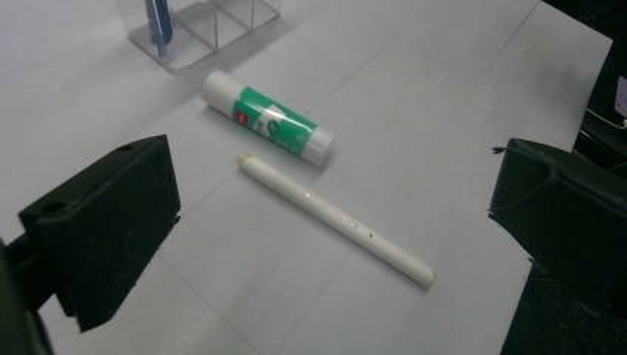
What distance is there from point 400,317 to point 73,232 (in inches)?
7.17

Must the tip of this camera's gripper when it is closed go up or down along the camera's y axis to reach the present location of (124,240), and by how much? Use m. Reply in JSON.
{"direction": "down", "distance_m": 0.018}

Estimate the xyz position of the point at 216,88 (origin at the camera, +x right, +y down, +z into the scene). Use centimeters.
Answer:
(-6.6, -6.1, 21.9)

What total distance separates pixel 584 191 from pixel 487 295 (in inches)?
7.06

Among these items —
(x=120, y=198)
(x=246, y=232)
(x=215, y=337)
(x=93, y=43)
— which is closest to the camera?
(x=120, y=198)

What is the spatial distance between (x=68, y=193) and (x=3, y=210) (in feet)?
0.558

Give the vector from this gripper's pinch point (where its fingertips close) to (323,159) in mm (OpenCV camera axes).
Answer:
(2, -8, 111)

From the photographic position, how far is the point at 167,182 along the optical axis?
3.29 inches

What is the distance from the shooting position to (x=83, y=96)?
0.220m

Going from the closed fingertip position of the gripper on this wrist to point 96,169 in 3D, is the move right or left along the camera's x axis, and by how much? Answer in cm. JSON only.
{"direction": "left", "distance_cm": 5.2}

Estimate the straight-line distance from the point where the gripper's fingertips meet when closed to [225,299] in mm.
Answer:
114

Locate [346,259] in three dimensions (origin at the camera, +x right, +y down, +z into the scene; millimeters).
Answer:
(21, 52, 204)

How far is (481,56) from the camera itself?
1.142ft

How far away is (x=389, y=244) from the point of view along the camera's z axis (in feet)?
0.675

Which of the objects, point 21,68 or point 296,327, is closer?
point 296,327

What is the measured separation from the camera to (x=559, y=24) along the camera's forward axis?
0.425m

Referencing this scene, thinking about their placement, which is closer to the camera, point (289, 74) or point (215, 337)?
point (215, 337)

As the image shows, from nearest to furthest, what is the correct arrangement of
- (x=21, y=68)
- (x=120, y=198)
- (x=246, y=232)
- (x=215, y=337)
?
(x=120, y=198) < (x=215, y=337) < (x=246, y=232) < (x=21, y=68)

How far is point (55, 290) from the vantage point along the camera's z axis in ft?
0.189

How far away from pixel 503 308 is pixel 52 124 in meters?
0.317

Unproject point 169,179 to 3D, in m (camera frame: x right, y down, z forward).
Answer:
(-0.038, 0.001, 0.085)

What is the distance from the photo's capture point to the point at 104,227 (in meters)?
0.063

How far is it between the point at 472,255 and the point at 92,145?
265mm

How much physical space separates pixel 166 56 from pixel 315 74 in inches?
4.66

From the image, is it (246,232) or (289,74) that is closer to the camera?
(246,232)

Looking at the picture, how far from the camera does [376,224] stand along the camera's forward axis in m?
0.220

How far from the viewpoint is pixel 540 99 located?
1.094 feet
